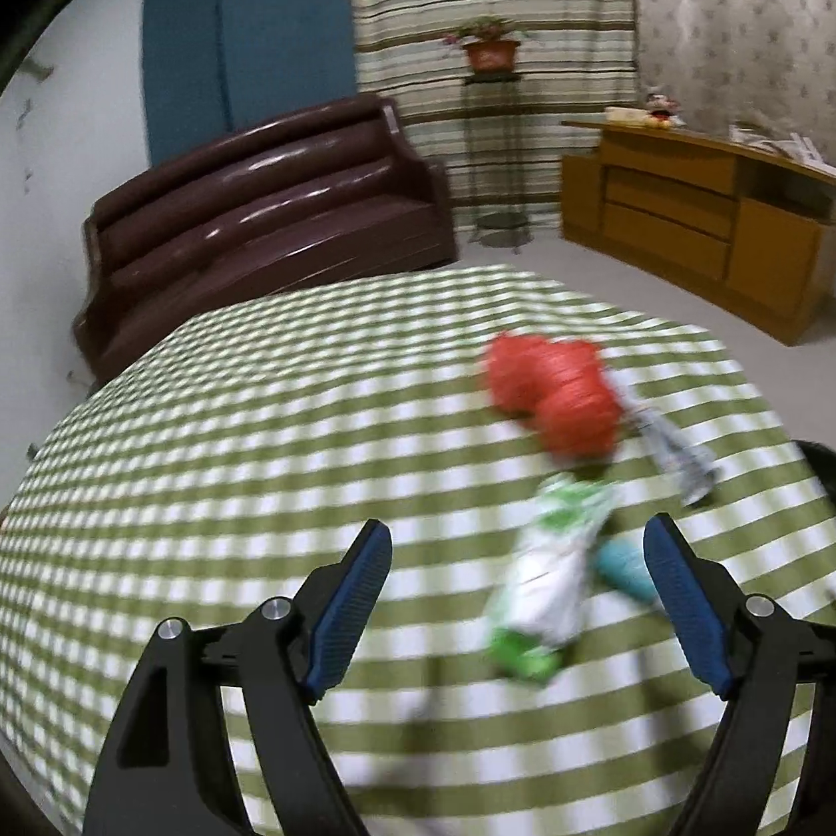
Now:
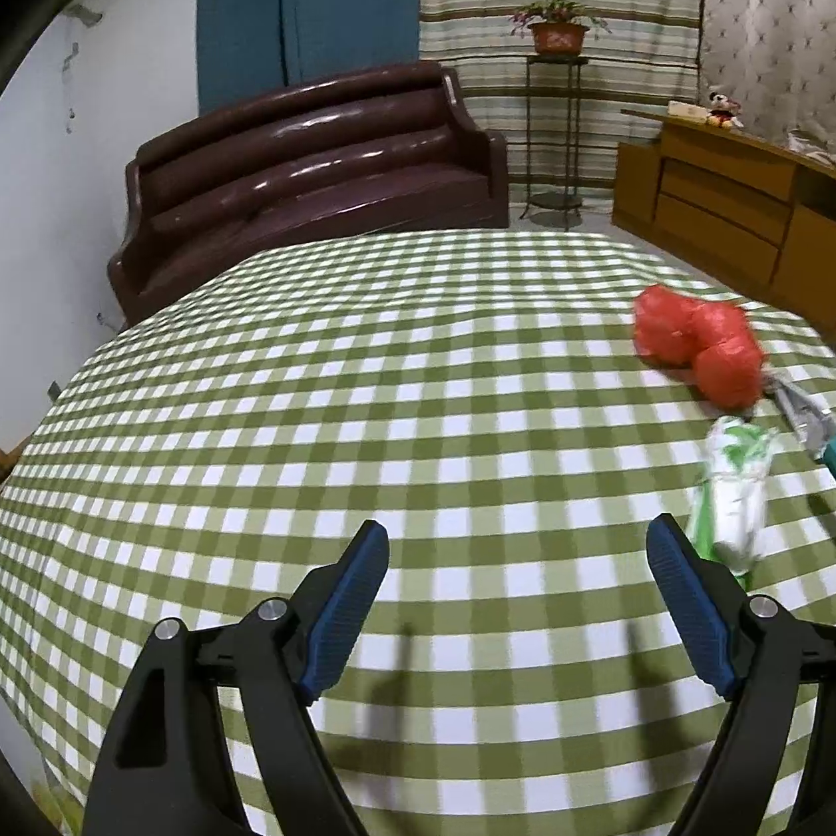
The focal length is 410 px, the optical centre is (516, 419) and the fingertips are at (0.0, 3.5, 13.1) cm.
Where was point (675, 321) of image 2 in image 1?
[519, 370]
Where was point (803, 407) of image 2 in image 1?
[669, 446]
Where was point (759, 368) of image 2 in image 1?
[614, 409]
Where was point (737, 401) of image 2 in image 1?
[587, 450]
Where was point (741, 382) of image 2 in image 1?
[589, 429]
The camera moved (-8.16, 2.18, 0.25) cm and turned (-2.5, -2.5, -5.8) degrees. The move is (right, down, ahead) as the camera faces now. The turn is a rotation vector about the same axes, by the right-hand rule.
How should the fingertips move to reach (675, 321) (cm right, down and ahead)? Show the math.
Match in image 1: (519, 370)
Lens distortion: too large to triangulate
Estimated depth ≈ 23.1 cm
Right of the camera ≈ 9.6 cm
Down from the camera ≈ -5.9 cm
From the fingertips = (right, down, depth) - fingertips = (9.6, -5.9, 23.1) - (0.0, 3.5, 13.1) = (9.6, -9.4, 10.0) cm
Would the fingertips close on that exact spot? no
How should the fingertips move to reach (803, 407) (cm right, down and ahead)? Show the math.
Match in image 1: (669, 446)
Lens distortion: too large to triangulate
Estimated depth ≈ 20.4 cm
Right of the camera ≈ 17.4 cm
Down from the camera ≈ -0.8 cm
From the fingertips = (right, down, depth) - fingertips = (17.4, -0.8, 20.4) - (0.0, 3.5, 13.1) = (17.4, -4.3, 7.3) cm
Would the fingertips close on that exact spot? no
